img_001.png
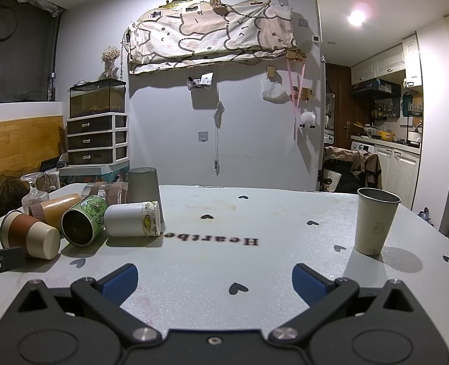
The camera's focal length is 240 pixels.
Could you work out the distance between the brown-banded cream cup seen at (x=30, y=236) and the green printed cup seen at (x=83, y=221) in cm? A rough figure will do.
11
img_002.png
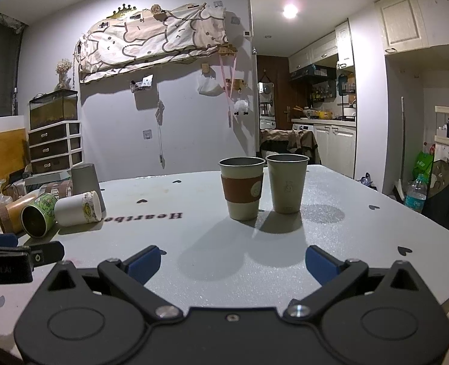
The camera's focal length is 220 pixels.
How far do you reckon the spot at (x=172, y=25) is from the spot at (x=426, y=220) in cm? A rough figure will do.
146
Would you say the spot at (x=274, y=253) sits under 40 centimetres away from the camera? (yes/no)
Yes
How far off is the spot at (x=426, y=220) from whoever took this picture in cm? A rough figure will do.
30
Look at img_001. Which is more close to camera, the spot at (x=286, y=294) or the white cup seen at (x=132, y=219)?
spot at (x=286, y=294)
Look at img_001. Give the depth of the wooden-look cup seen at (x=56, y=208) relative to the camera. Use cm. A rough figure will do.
38
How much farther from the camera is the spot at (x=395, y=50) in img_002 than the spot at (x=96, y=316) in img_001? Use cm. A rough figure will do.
95
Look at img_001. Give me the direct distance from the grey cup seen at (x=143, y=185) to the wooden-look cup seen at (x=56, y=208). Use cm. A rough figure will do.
19
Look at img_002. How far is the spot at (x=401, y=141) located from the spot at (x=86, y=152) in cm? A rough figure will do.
227
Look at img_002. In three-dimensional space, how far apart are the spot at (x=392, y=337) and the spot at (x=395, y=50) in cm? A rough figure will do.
179
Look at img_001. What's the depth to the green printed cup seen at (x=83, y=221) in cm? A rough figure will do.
38
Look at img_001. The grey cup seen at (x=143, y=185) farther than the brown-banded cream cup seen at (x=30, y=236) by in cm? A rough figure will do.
17
